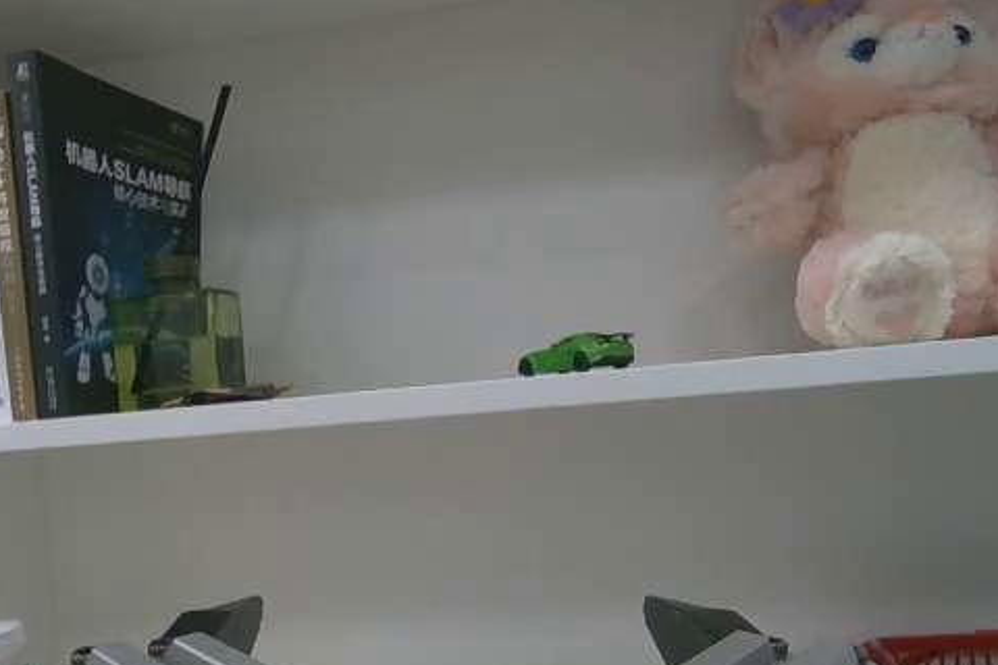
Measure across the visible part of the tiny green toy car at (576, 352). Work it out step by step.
True size ≈ 7.3 cm
Edge pixels: (523, 357), (633, 347)
Size in the image = √((633 − 523)² + (357 − 347)²) = 110 px
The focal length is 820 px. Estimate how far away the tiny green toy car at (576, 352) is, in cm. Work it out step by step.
Distance from the camera = focal length × true size / size in the image = 820 × 7.3 / 110 = 54.4 cm
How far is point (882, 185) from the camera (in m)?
0.518
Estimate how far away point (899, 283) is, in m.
0.438
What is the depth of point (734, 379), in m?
0.440
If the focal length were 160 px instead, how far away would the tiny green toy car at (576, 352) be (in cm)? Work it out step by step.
Distance from the camera = focal length × true size / size in the image = 160 × 7.3 / 110 = 10.6 cm
